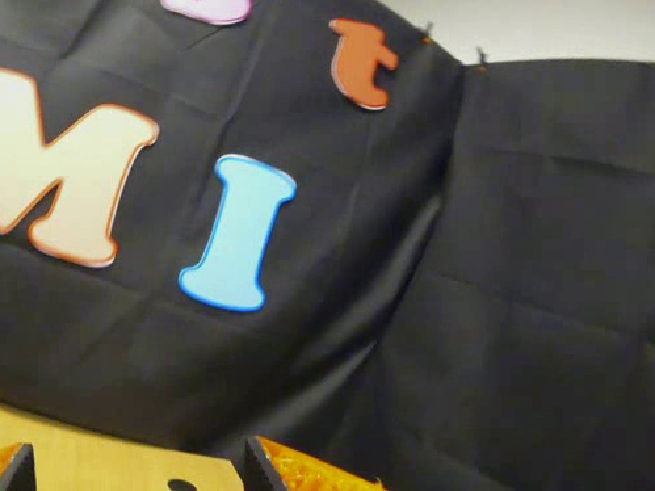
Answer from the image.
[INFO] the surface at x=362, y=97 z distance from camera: 38.2 in
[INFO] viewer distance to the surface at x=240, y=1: 31.0 in
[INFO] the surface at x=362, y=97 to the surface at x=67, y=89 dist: 26.2 in
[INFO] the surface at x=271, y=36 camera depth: 32.2 in
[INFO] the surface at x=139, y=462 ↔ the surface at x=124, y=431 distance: 3.7 in
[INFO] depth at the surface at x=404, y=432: 37.0 in
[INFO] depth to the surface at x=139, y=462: 23.9 in
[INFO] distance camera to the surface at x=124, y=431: 26.2 in
